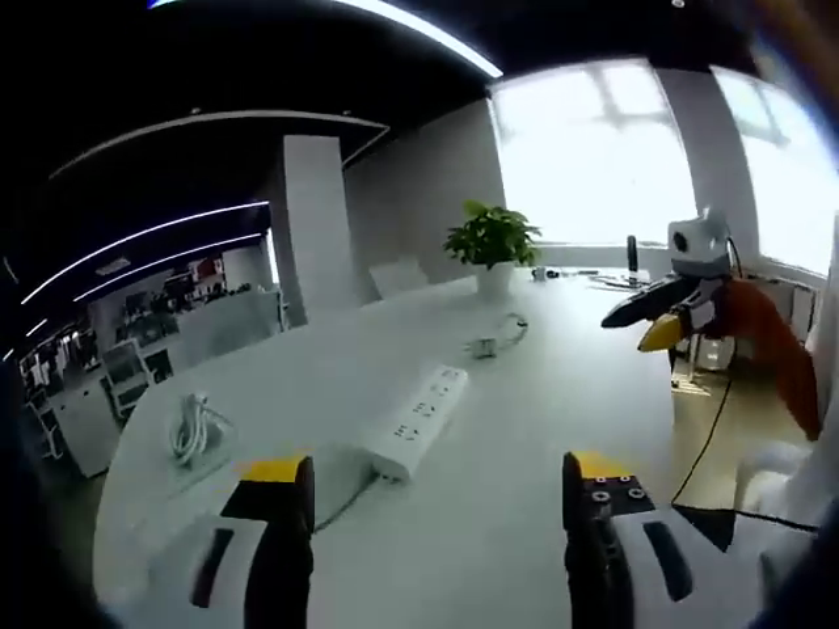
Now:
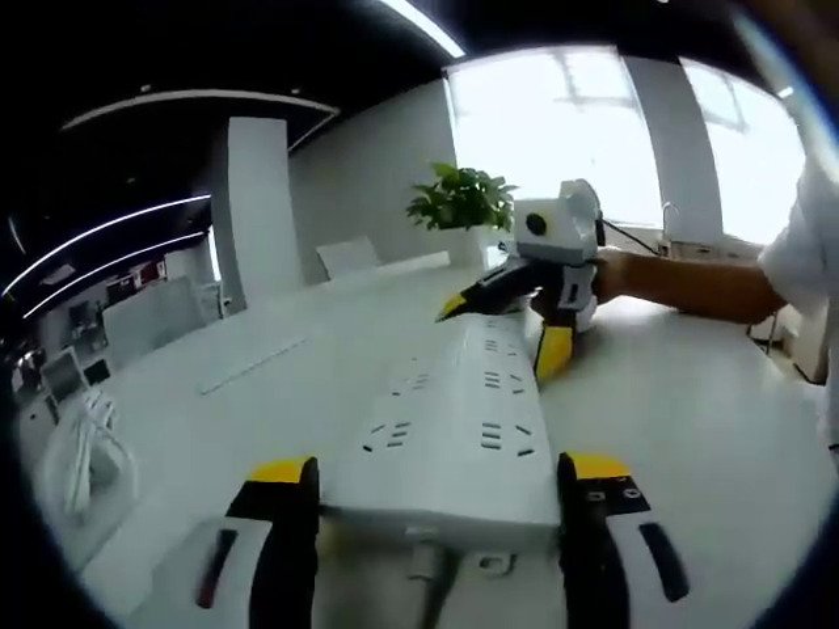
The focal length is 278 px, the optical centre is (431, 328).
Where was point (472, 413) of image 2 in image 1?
[401, 418]
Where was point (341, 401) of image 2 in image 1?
[361, 406]
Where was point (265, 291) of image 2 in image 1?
[321, 298]
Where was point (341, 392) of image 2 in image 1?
[362, 401]
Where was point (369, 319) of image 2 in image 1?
[394, 350]
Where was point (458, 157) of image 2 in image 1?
[503, 178]
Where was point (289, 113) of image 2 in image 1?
[341, 131]
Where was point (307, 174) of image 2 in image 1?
[361, 189]
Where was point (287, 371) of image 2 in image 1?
[335, 385]
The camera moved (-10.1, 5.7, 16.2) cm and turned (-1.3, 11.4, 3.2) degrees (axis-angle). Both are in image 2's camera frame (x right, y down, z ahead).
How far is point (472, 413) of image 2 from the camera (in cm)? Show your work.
Same point in image 1: (401, 418)
Lens distortion: small
Without the rotation = (401, 418) rotated by (1.3, -11.4, -3.2) degrees = (349, 418)
Parallax in x = 349 − 472 = -123 px
Pixels from centre = 349 − 431 = -82 px
Depth = (focal length × move right − pixels from centre × move ahead) ÷ parallax = (278 × (-10.1) − (-82) × 16.2) ÷ (-123) = (-2807.8 − (-1328.4)) ÷ (-123) = -1479.4 ÷ (-123) = 12.0 cm
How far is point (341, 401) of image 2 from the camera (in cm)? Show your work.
Same point in image 1: (361, 406)
Lens distortion: small
Without the rotation = (361, 406) rotated by (1.3, -11.4, -3.2) degrees = (304, 410)
Parallax in x = 304 − 341 = -37 px
Pixels from centre = 304 − 431 = -127 px
Depth = (focal length × move right − pixels from centre × move ahead) ÷ parallax = (278 × (-10.1) − (-127) × 16.2) ÷ (-37) = (-2807.8 − (-2057.4)) ÷ (-37) = -750.4 ÷ (-37) = 20.3 cm
